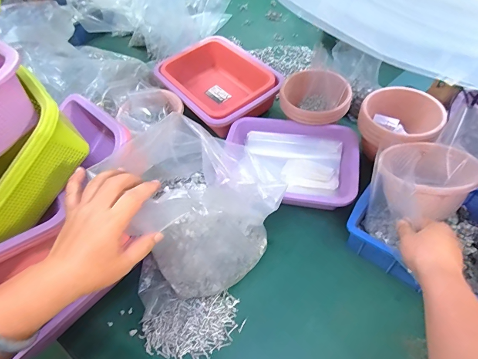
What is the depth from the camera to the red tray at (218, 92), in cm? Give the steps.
Opposite edges: (189, 46), (259, 115)
True size parallel to the image plane ≈ 25.0 cm
Apparent size = √((259 - 189)² + (115 - 46)²) = 98 px
Focal length ≈ 320 px
Depth = focal length · true size / apparent size = 320 · 25.0 / 98 = 81.6 cm
